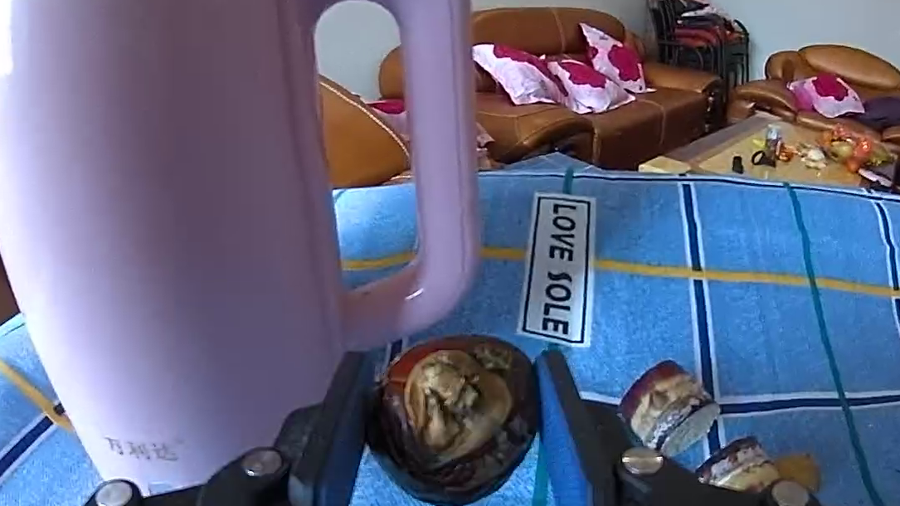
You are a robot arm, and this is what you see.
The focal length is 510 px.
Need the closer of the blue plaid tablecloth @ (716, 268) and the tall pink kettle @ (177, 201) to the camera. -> The tall pink kettle
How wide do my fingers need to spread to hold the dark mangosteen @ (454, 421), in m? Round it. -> Around 0.04 m
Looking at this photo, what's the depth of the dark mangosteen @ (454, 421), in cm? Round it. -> Around 10 cm
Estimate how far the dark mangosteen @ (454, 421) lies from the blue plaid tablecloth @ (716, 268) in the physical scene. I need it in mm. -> Around 214 mm
